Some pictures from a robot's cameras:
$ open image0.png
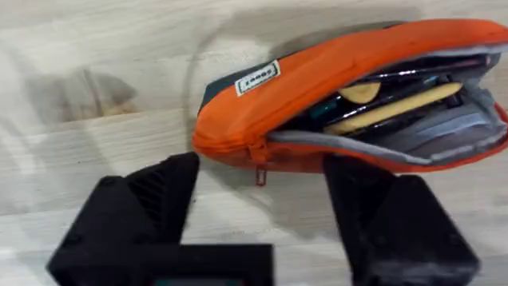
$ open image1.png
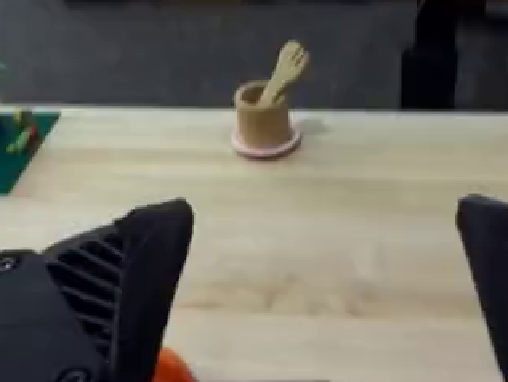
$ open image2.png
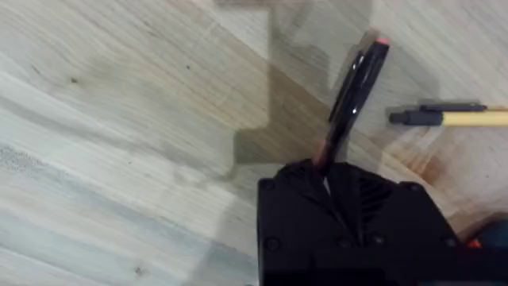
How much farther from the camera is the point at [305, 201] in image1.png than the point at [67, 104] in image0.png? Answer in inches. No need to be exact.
12 inches
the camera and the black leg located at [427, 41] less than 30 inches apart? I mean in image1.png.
no
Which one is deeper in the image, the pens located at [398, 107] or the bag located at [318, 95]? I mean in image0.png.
the pens
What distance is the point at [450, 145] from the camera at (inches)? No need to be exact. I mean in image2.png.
8 inches
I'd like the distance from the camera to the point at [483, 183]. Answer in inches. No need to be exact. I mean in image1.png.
23 inches
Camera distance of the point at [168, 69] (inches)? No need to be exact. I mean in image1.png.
108 inches
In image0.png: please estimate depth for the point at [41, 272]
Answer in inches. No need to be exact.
13 inches
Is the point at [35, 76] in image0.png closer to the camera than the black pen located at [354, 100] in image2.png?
no
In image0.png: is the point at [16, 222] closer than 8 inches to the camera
no
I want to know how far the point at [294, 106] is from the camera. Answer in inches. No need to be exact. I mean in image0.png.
7 inches
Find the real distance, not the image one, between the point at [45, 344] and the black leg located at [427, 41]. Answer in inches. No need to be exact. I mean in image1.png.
59 inches
